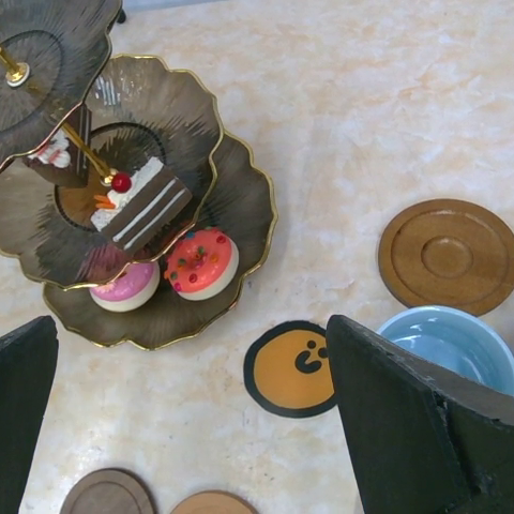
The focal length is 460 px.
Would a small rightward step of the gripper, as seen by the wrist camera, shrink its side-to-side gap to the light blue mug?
yes
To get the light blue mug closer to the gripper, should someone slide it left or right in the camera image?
left
